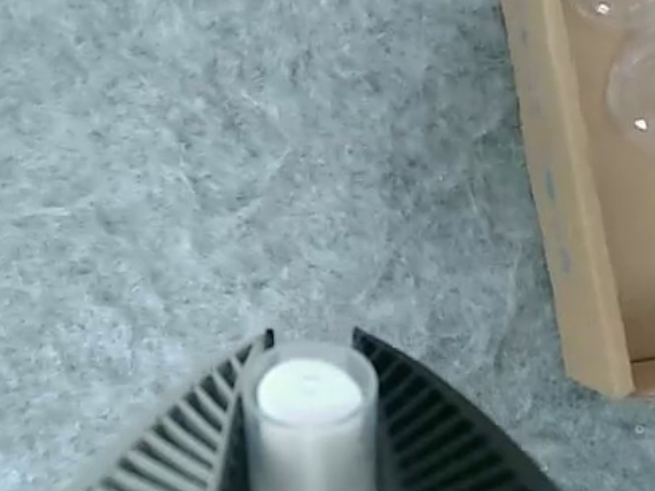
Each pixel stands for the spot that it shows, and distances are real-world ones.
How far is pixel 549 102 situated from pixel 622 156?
4.9 cm

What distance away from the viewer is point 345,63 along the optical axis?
28.5cm

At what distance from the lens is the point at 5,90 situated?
29.8cm

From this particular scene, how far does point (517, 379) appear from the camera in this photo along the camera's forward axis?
255mm

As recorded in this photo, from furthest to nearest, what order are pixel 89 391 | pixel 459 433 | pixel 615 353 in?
pixel 89 391, pixel 615 353, pixel 459 433

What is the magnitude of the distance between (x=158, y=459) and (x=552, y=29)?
0.177 metres

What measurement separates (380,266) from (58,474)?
141 mm

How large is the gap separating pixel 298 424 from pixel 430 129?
18.8cm

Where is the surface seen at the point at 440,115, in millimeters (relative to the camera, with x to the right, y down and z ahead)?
(43, -50, 276)

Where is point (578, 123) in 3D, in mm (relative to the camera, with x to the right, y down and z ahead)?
(74, -36, 213)

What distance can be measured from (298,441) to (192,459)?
0.051 ft

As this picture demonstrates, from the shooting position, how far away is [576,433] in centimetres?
24.8

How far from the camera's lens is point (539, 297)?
0.258 metres

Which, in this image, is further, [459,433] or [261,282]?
[261,282]

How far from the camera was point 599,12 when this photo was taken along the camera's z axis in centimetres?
27.1

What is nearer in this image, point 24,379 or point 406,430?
point 406,430

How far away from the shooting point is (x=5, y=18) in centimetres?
30.3

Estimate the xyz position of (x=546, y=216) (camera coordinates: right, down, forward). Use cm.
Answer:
(7.7, -1.0, 25.2)

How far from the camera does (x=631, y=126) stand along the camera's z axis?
261 mm

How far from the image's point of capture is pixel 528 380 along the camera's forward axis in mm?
254

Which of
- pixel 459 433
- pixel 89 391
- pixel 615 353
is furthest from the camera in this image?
pixel 89 391

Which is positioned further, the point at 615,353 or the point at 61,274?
the point at 61,274

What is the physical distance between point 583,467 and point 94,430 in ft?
0.574
